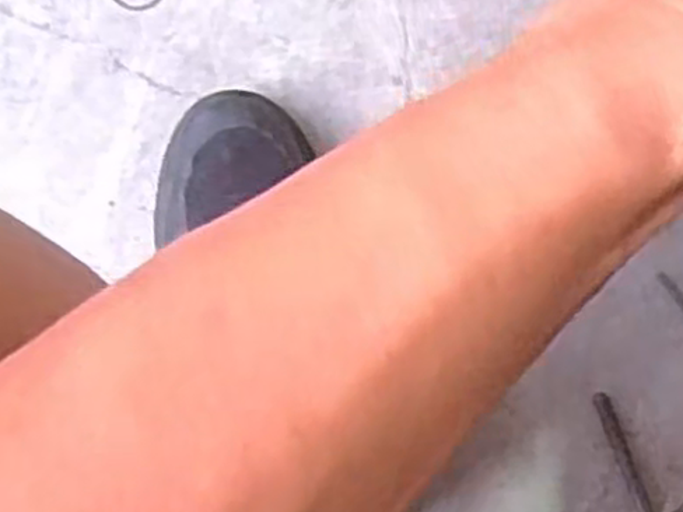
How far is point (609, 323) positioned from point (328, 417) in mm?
463

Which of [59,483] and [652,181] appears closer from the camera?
[59,483]

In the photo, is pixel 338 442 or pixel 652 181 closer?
pixel 338 442

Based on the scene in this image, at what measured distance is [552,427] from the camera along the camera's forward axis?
0.62 m

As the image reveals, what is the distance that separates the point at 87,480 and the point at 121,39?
1.631 ft

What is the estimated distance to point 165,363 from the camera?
6.98 inches

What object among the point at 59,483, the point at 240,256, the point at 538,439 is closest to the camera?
the point at 59,483

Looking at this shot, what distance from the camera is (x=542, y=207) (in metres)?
0.20

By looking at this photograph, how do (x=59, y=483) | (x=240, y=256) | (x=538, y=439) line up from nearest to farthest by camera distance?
(x=59, y=483) → (x=240, y=256) → (x=538, y=439)

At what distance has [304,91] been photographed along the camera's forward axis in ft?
2.04

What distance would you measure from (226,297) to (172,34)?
46.8 centimetres

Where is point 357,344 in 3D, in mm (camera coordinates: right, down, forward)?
(3, 17, 184)

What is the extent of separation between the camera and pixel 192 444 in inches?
6.76

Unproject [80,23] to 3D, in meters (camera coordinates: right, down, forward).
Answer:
(-0.161, -0.143, 0.624)

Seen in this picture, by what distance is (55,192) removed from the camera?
61.9 centimetres

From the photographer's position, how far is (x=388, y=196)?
19.5 centimetres

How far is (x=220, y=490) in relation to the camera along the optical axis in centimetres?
17.0

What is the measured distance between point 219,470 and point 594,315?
472 millimetres

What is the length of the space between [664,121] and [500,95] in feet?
0.11

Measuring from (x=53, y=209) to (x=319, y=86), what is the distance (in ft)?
0.59

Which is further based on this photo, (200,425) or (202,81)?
(202,81)

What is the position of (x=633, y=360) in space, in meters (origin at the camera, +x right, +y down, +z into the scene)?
(0.186, 0.067, 0.614)

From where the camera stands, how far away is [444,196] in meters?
0.20
